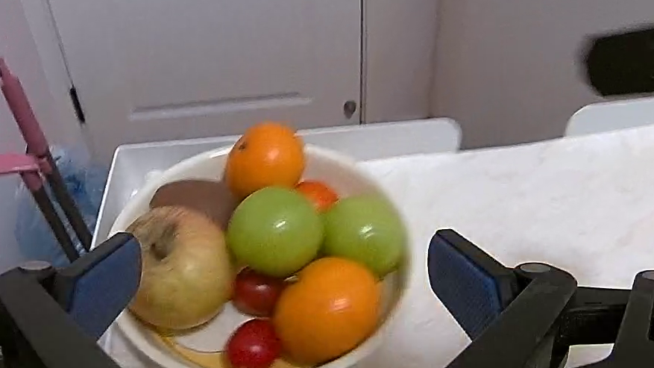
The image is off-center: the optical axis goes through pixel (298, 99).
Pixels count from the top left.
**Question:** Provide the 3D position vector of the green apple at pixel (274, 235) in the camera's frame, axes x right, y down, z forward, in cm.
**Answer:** (-0.6, 6.6, 30.1)

